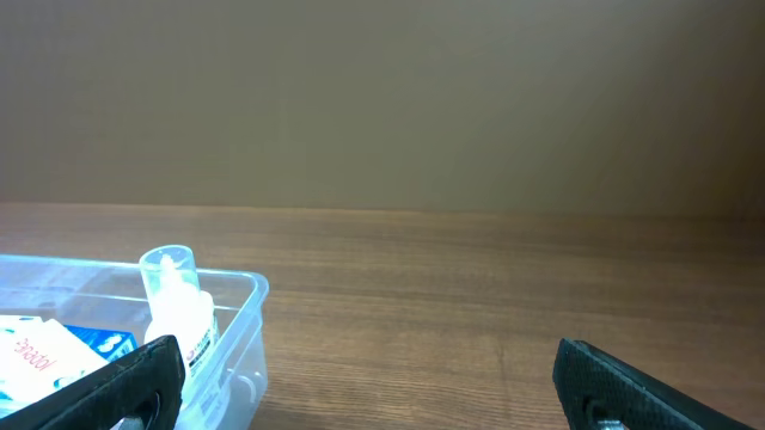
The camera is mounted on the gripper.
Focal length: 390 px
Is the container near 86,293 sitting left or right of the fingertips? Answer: Left
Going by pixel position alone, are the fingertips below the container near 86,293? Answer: Yes
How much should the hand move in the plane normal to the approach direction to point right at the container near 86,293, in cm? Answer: 25.7 cm left / 13.1 cm down
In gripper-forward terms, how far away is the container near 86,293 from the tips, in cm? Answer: ~20.3 cm
